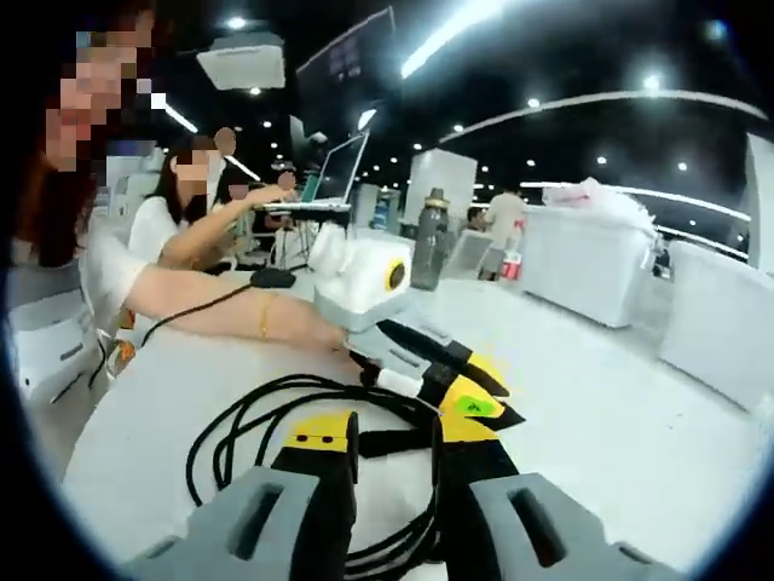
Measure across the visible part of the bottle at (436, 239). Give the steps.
Physical size ≈ 7.8 cm
Endpoints: (417, 236), (449, 242)
Size in the image = √((449 - 417)² + (242 - 236)²) = 33 px
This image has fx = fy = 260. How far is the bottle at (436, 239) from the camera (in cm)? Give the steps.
Depth = focal length × physical size / size in the image = 260 × 7.8 / 33 = 61.5 cm
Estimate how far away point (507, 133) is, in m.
3.357
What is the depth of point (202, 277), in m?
0.251
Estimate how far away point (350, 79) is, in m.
0.625
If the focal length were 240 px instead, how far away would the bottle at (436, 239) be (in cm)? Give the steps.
Depth = focal length × physical size / size in the image = 240 × 7.8 / 33 = 56.7 cm
